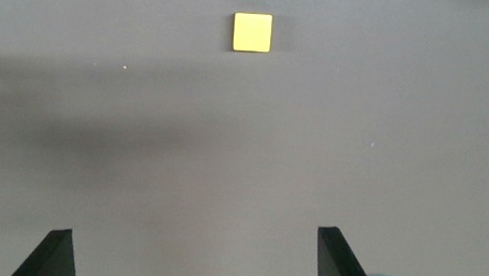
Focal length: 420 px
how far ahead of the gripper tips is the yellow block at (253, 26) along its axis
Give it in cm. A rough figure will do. 41 cm
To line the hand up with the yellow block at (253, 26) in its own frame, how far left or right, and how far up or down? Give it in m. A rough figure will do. 0.05 m to the right, 0.09 m up
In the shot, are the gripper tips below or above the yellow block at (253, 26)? below
